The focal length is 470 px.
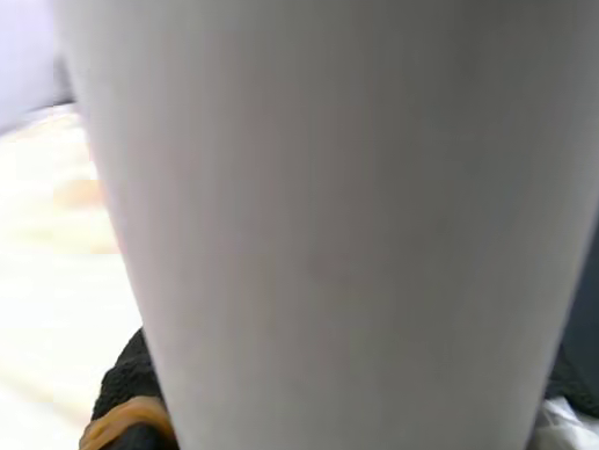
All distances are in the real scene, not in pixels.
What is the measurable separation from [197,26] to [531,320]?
50 mm

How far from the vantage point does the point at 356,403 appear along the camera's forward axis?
5.7 cm

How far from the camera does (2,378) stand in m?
0.229

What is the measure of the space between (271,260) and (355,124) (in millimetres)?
16

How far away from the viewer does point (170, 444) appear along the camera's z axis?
0.200ft

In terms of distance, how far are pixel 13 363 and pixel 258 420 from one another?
0.234 m

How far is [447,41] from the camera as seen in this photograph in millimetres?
41

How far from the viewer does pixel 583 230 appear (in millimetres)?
57

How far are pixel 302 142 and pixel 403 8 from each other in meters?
0.014

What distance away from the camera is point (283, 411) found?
0.190ft

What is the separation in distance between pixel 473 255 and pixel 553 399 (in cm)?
2.9

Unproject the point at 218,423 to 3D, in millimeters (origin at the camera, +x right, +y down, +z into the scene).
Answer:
(-11, 26, 60)

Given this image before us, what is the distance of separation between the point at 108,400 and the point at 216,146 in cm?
4.1

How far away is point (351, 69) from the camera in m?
0.042

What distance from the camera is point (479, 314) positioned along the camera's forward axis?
5.4 cm

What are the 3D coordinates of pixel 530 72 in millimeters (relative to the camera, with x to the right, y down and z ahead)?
(21, -14, 43)

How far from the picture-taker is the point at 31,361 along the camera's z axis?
9.33 inches

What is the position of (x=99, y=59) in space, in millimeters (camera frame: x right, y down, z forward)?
(-20, -16, 46)
